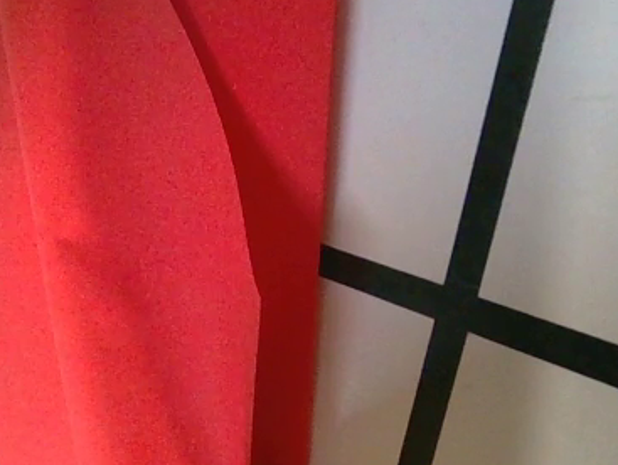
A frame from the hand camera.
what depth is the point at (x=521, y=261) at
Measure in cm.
Around 6.9 cm.
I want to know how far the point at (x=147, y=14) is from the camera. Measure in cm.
The depth is 9.4 cm.
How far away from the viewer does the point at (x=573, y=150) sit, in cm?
It's roughly 6.6 cm from the lens.
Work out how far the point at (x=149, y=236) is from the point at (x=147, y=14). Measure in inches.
About 1.2 in, straight-line.
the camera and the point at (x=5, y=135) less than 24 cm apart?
yes
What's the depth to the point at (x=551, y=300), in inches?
Its depth is about 2.7 in.
